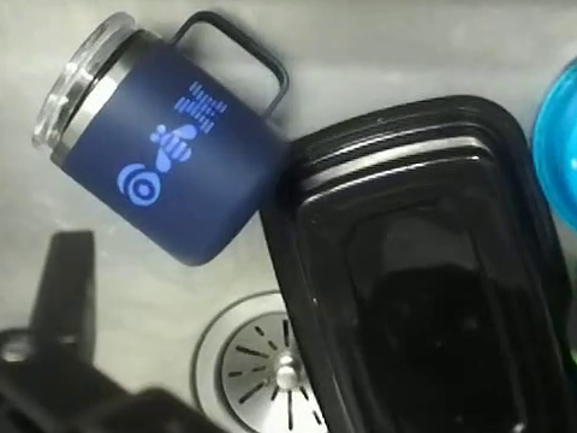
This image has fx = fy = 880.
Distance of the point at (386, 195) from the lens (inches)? Approximately 18.5 inches.
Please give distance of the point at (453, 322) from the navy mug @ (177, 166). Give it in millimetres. Approximately 171 millimetres.
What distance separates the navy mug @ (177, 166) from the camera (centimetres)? Approximately 43.1 centimetres.
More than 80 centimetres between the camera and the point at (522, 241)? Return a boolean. False
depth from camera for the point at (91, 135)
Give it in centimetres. Approximately 43.0 centimetres.
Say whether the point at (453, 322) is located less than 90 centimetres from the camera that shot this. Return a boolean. True
